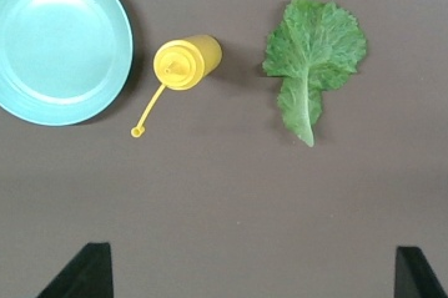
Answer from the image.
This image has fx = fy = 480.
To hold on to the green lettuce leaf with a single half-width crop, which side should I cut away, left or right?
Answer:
left
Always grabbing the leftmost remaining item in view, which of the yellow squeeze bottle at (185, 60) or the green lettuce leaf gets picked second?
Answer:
the green lettuce leaf
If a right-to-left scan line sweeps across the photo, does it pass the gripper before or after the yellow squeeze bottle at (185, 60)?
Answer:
before
